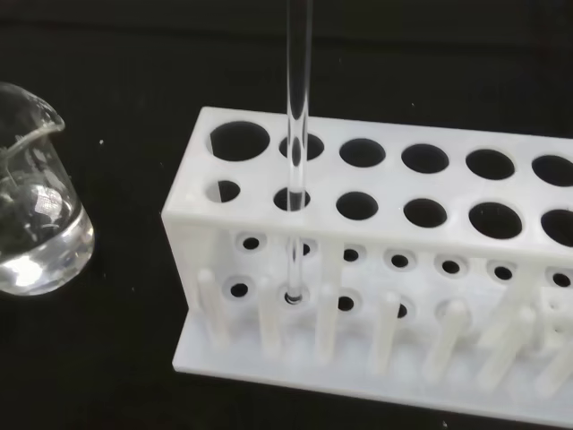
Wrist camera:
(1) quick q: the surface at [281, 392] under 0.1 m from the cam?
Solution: no
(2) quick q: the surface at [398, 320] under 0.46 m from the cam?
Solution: yes
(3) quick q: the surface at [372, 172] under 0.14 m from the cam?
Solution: no
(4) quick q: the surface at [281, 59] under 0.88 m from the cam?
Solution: yes
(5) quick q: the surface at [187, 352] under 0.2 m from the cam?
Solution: no
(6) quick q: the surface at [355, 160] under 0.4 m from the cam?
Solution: yes
